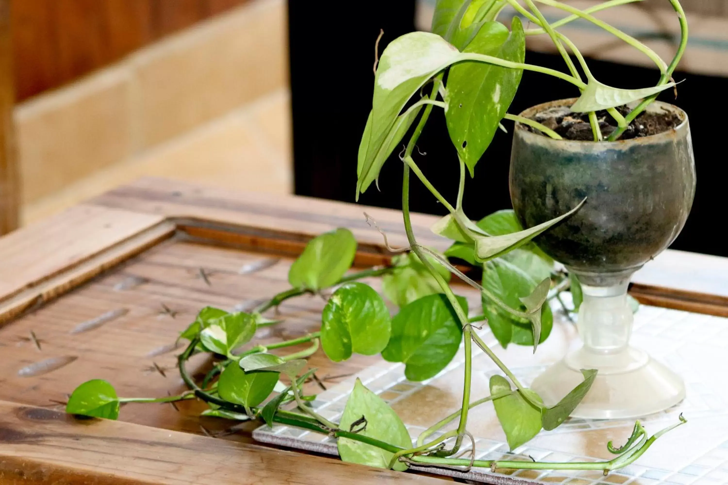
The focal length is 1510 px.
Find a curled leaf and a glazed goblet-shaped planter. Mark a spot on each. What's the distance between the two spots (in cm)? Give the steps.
Curled leaf: at (397, 92), depth ~ 77.2 cm
Glazed goblet-shaped planter: at (606, 250), depth ~ 85.8 cm
Offset in the image plane ~ 14.5 cm
Depth offset = 85.8 - 77.2 = 8.6 cm
Straight-line distance = sqrt(offset in the image plane**2 + depth offset**2) = sqrt(14.5**2 + 8.6**2) = 16.9 cm
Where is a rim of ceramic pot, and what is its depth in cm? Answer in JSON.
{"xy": [583, 142], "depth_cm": 83.3}
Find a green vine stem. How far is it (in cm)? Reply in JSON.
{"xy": [521, 67], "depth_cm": 80.4}
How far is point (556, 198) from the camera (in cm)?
84.7
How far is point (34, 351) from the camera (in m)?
1.00
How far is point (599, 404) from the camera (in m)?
0.89
